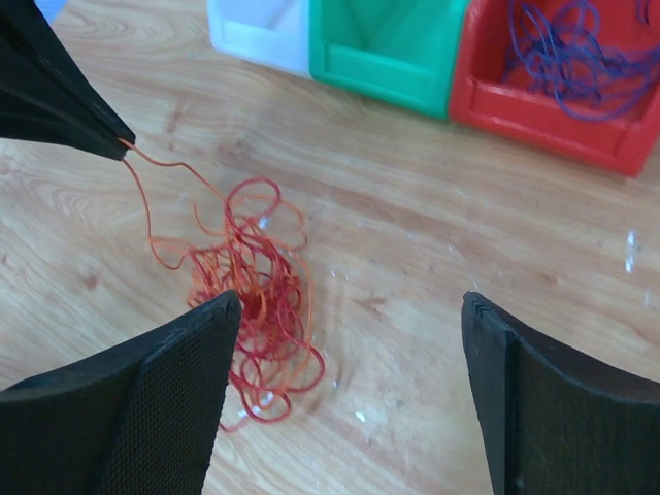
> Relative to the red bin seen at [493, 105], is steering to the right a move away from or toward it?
Toward
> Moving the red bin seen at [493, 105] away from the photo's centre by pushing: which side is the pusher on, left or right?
Left
